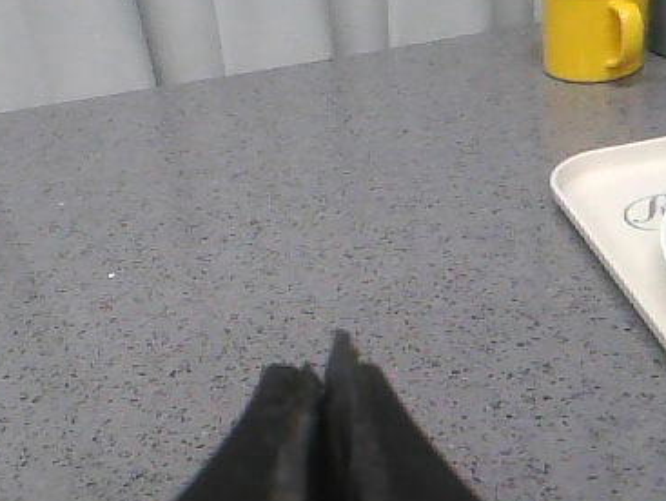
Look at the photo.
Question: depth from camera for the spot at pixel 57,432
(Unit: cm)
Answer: 37.0 cm

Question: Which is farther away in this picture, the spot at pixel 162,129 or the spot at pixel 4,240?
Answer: the spot at pixel 162,129

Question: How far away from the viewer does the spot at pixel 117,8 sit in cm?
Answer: 67.3 cm

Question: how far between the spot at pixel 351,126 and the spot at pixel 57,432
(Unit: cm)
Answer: 30.6 cm

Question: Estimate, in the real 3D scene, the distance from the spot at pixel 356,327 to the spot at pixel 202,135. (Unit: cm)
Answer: 26.5 cm

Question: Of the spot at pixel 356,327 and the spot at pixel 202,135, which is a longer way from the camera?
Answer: the spot at pixel 202,135

